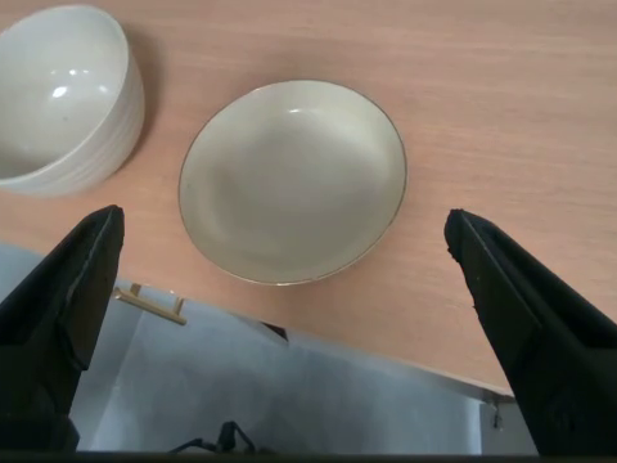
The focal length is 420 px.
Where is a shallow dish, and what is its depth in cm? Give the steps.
Location: (295, 180)
Opposite edges: (179, 182), (405, 182)
Size in the image = 405 - 179 = 226 px
Physical size: about 13.7 cm
Distance = focal length * physical size / size in the image = 420 * 13.7 / 226 = 25.5 cm
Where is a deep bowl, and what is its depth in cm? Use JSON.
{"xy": [41, 98], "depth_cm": 33.2}
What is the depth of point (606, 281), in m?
0.198
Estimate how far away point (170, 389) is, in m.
1.024
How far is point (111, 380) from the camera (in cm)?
105.1
